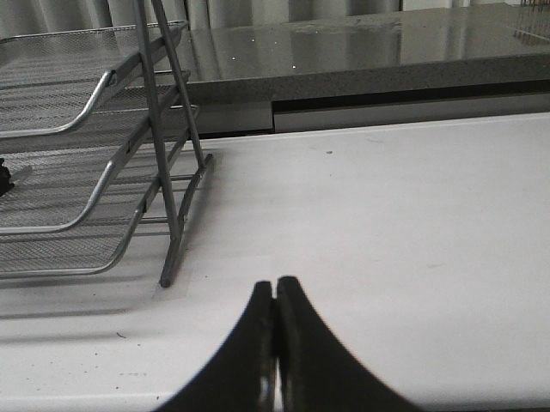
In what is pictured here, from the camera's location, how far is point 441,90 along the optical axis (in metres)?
0.660

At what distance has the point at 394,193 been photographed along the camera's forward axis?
1.641 feet

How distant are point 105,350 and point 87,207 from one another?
0.117m

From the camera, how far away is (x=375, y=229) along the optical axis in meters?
0.441

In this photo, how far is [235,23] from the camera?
4.047 ft

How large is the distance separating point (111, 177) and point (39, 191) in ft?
0.969

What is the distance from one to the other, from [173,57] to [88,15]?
0.954 metres

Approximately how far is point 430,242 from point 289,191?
0.594 feet

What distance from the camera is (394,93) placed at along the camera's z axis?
66.3cm

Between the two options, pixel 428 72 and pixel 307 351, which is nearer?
pixel 307 351

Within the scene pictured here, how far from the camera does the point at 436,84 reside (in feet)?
2.109

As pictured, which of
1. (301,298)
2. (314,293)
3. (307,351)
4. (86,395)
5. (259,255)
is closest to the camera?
(307,351)

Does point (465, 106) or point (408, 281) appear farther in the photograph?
point (465, 106)

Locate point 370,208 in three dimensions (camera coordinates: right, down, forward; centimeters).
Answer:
(11.1, 1.4, 47.7)

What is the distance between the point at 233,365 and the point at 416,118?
66.6 centimetres

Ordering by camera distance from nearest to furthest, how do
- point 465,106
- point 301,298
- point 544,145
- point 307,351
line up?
point 307,351, point 301,298, point 544,145, point 465,106

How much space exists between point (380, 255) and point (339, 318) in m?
0.090

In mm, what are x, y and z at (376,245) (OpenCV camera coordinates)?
(103, 48, 419)

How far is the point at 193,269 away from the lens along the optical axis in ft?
1.346

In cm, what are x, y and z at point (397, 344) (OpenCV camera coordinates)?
(9.2, 11.0, 31.4)

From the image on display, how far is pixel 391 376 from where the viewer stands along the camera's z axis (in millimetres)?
292

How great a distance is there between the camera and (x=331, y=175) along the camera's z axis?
554 mm
